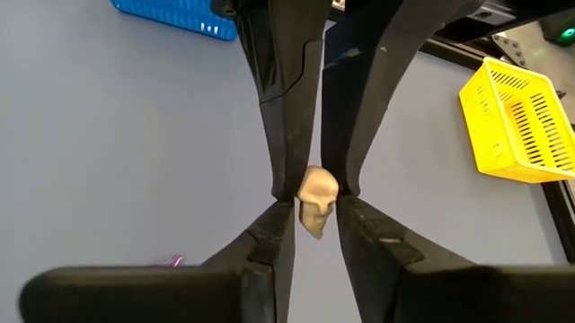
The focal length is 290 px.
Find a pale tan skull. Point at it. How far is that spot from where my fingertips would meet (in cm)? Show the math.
Where the fingertips would meet: at (316, 211), depth ≈ 10.9 cm
Pale tan skull: at (316, 199), depth ≈ 10.0 cm
Forward = object depth - fingertip depth = 10.0 - 10.9 = -0.9 cm
Right of the fingertips ≈ -0.1 cm
Down from the fingertips ≈ -0.5 cm
Distance = sqrt(forward^2 + right^2 + down^2) = sqrt((-0.9)^2 + (-0.1)^2 + (-0.5)^2) = 1.0 cm
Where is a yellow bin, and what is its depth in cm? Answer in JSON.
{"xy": [526, 117], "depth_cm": 40.6}
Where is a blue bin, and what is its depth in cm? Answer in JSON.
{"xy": [181, 17], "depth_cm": 30.1}
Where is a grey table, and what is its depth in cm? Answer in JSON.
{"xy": [109, 152], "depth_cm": 24.2}
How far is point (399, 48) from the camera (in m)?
0.095
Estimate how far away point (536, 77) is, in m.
0.394
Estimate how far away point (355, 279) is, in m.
0.087
